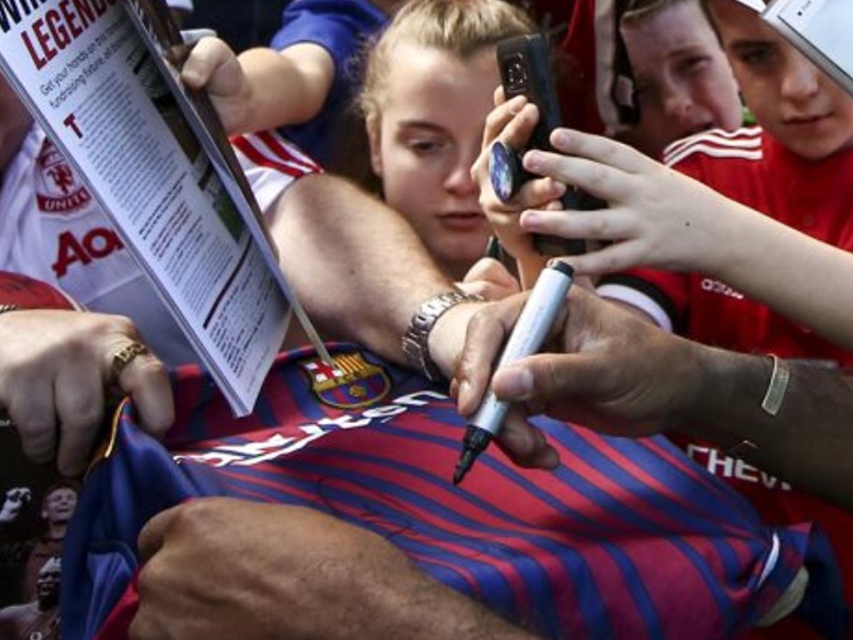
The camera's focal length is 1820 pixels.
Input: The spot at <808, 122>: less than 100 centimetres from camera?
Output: no
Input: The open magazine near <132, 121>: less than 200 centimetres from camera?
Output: yes
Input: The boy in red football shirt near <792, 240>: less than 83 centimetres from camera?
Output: no
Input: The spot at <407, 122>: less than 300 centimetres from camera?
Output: yes
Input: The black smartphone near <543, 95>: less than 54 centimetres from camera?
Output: no
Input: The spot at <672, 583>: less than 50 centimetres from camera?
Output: no
